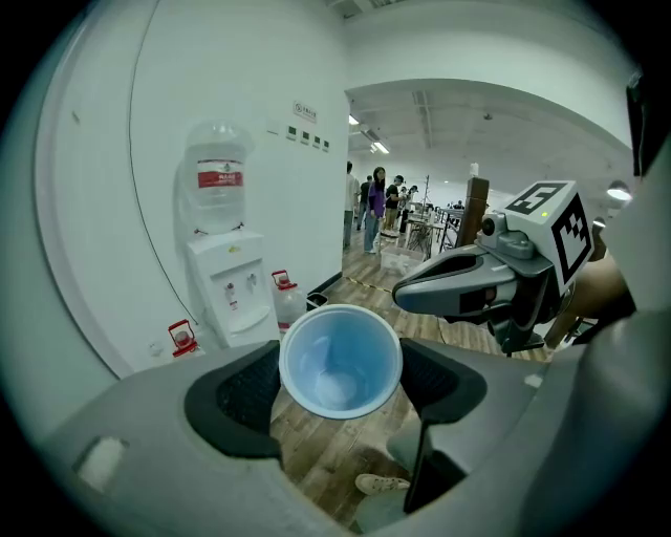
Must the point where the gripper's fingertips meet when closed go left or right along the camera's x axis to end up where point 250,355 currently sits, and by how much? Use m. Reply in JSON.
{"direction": "left", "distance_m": 0.049}

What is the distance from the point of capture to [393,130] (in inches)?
155.61

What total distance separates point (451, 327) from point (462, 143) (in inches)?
233.43

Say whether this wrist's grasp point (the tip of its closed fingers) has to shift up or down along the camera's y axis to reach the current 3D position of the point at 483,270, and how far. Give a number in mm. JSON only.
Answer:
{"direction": "up", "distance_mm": 47}

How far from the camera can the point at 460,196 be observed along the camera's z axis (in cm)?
423.8

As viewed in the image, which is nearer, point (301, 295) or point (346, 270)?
point (301, 295)

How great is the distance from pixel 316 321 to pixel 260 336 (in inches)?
33.45

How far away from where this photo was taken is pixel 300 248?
4.133 ft

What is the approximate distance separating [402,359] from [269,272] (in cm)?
109.5

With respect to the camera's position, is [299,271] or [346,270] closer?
[299,271]

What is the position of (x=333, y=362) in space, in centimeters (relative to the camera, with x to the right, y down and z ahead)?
(-0.4, 7.2, 10.2)

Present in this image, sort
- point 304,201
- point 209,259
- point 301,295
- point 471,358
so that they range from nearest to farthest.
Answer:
1. point 471,358
2. point 209,259
3. point 301,295
4. point 304,201

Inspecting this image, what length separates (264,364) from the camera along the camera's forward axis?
6.3cm

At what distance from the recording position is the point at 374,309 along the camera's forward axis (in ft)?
4.89

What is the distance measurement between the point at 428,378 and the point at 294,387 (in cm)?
6.2

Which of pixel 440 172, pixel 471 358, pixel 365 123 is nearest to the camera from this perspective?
pixel 471 358

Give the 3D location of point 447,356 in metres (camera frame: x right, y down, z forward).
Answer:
(0.046, 0.041, 0.055)

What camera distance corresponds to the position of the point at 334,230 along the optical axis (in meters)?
1.64

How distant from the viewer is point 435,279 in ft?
0.40

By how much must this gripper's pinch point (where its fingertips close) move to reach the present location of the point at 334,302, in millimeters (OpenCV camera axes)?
(-56, 359, 1467)

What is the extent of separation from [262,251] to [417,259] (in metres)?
2.09

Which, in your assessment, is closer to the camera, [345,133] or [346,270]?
[345,133]

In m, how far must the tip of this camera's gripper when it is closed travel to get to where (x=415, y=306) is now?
0.06

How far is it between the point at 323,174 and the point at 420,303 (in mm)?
1391

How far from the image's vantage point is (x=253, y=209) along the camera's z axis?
82.3 cm

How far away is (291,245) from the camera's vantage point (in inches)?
46.22

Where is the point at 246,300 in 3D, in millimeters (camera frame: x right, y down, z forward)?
(-439, 182, 677)
